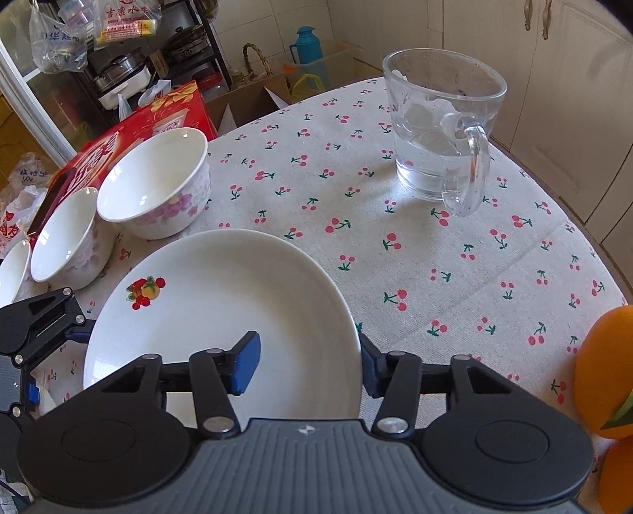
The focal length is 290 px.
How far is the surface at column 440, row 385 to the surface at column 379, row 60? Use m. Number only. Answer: 1.568
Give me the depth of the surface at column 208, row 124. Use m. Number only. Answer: 0.380
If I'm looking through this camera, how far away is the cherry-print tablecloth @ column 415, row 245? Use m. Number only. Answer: 0.194
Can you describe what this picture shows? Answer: A black gripper is in front of a white plate on a cloth-covered table, with white bowls, a glass mug and orange fruit around it and kitchen items in the background.
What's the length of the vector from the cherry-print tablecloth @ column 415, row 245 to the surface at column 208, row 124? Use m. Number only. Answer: 0.350
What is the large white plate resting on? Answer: The plate is resting on a table covered with a patterned cloth.
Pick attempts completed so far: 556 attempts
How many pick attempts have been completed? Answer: 556 attempts
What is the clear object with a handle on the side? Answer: It is a glass mug.
